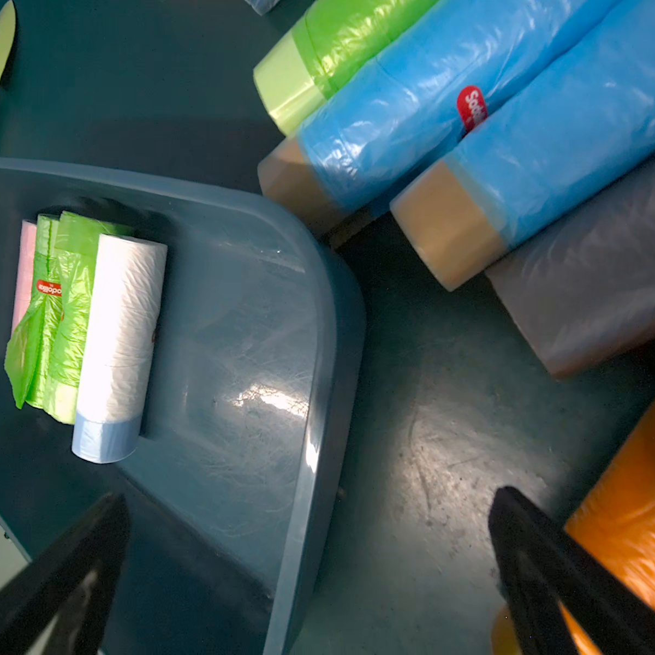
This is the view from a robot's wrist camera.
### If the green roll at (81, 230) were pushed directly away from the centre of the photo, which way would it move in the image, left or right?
left

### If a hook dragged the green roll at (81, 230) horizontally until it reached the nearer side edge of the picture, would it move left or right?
left

